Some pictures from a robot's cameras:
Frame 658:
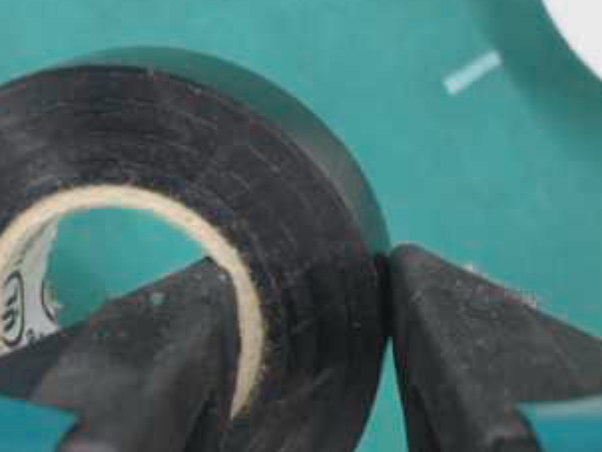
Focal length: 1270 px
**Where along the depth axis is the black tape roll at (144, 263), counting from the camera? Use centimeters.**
27.1cm.

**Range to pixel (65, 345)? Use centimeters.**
11.0cm.

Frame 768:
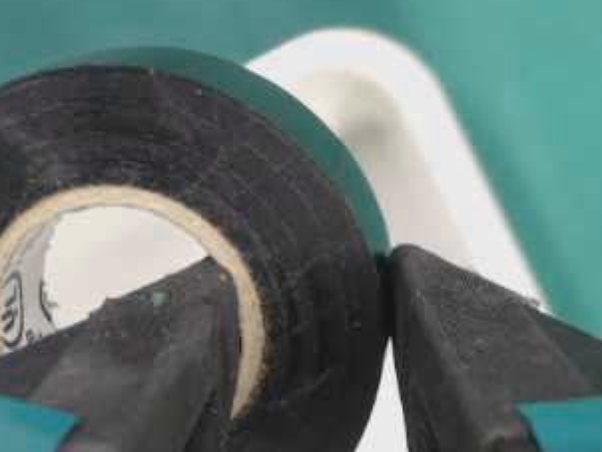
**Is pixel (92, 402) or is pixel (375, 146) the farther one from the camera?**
Pixel (375, 146).

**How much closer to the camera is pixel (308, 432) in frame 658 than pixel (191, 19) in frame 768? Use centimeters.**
23.4cm.

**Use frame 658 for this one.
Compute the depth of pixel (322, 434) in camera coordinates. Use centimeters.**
15.7cm.

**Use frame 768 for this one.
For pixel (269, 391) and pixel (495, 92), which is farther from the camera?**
Pixel (495, 92).

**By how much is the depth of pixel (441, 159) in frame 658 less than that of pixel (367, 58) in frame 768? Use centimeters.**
9.6cm.

